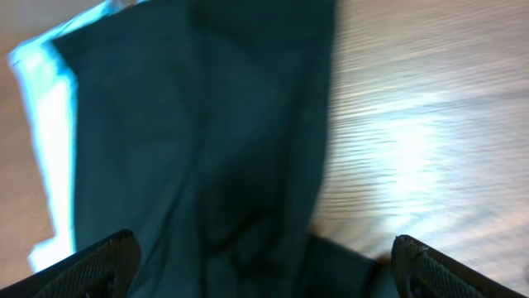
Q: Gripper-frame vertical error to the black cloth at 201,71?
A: up: 0.026 metres
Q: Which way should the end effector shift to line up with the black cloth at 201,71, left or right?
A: left
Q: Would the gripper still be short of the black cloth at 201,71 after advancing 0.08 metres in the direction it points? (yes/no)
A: yes
